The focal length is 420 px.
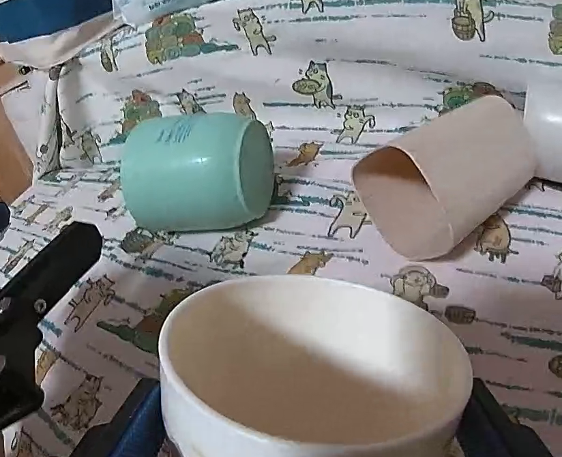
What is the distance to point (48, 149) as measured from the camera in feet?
1.77

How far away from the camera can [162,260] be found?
0.31 metres

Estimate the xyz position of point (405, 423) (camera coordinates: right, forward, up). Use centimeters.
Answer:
(3.6, 11.0, -5.7)

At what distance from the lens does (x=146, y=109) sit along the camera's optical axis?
19.49 inches

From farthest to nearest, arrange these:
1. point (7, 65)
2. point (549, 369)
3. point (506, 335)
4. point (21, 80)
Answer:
1. point (7, 65)
2. point (21, 80)
3. point (506, 335)
4. point (549, 369)

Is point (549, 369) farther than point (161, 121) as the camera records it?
No

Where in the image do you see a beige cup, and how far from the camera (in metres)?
(445,178), 0.200 metres

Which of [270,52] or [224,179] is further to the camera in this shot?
[270,52]

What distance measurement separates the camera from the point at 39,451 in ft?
0.66

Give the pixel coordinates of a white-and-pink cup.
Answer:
(312,423)

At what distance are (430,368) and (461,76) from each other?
28.6 cm

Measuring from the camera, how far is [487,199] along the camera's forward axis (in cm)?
21.7

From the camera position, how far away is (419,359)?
11.3cm

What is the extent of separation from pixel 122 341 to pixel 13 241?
0.29 metres

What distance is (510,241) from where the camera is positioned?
239mm

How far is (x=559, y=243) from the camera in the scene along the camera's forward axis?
0.23 meters

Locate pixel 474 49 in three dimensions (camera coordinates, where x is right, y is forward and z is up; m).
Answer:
(0.151, 0.289, 0.148)

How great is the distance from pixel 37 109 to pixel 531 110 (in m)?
0.65

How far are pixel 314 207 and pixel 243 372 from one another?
0.20 meters
